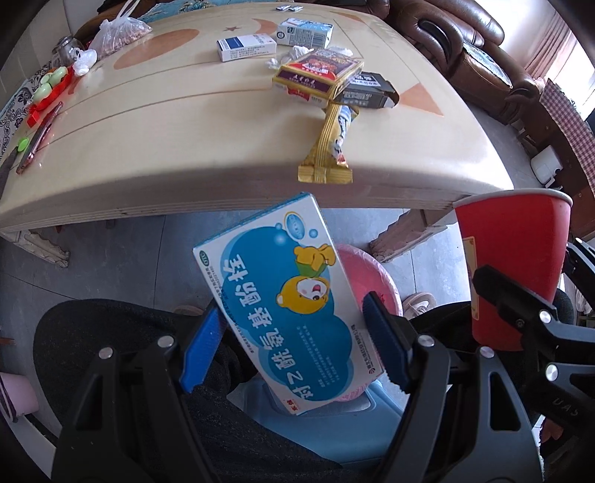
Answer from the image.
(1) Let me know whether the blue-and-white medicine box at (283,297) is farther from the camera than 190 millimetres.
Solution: no
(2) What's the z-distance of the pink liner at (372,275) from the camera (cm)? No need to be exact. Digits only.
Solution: 39
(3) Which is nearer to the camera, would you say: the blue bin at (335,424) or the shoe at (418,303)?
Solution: blue bin
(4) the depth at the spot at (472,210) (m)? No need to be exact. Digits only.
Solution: 0.10
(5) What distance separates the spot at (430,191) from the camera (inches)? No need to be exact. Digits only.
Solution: 9
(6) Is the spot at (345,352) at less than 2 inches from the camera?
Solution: no
